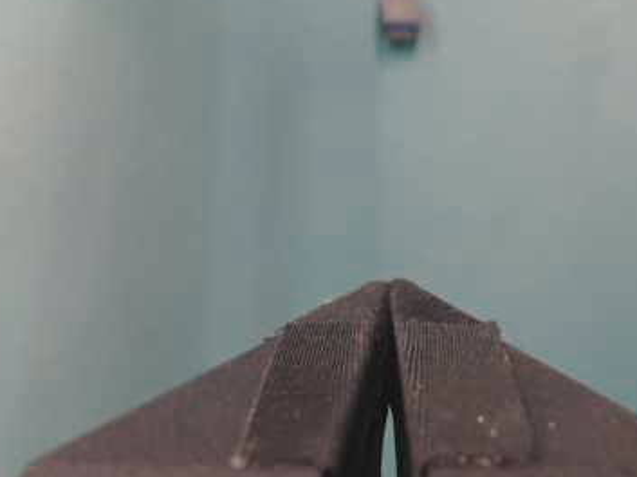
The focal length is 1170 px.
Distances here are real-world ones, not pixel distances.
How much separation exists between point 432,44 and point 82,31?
13.4cm

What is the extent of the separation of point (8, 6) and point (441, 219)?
0.643 ft

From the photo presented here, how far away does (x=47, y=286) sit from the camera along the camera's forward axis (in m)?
0.399

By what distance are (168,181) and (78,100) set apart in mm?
53

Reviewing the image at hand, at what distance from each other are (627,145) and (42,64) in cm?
21.9

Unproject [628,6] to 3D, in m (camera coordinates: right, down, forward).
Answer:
(0.118, -0.088, 0.445)

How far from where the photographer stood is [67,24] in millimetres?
464

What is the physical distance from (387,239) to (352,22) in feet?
0.327

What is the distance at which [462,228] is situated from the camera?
39.7cm

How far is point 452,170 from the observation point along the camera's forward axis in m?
0.411

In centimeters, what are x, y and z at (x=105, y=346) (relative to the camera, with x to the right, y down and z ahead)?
(-6.9, 3.5, 38.4)

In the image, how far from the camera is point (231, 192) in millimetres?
413

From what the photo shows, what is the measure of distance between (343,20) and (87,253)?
0.134m

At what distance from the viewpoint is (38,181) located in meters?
0.423

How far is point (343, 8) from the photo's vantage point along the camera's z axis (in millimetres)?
457

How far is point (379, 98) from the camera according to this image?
431mm

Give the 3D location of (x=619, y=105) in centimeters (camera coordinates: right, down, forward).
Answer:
(10.9, -4.8, 42.0)

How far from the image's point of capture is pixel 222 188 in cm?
41.4
